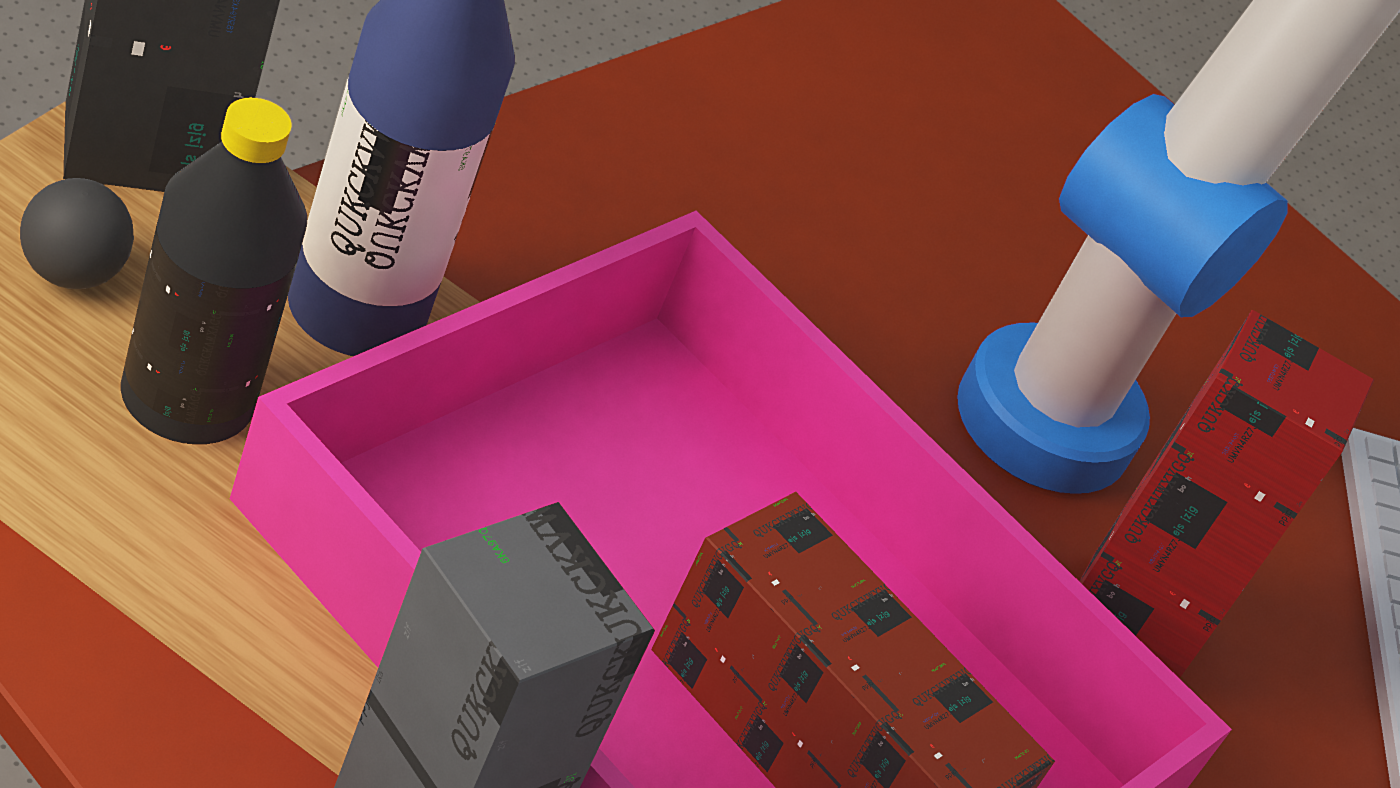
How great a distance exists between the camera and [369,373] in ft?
4.208

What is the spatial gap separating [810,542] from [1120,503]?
0.968 feet

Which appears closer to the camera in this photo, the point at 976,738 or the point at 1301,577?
the point at 976,738

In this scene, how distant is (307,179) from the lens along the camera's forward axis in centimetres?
146.8

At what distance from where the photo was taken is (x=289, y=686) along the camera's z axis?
1228mm

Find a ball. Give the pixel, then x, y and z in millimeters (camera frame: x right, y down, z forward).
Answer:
(76, 233), at (-312, -80, 1317)

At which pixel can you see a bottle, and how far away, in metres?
[216,282], 1.231 metres

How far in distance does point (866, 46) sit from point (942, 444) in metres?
0.351

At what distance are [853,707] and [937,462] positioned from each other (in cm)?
19.1

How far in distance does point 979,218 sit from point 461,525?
460mm

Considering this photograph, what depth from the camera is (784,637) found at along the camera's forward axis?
122.9cm

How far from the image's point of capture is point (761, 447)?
1430 mm

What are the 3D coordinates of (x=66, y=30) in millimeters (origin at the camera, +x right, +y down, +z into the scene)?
(-688, -395, 2856)

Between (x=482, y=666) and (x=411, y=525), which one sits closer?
(x=482, y=666)

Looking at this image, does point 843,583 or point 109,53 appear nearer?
point 843,583

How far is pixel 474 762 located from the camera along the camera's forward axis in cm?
106.8

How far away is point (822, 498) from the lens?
1418mm

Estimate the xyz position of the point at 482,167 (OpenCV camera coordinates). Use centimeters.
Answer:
(-12.6, -13.1, 152.1)

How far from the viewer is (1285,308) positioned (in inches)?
65.66
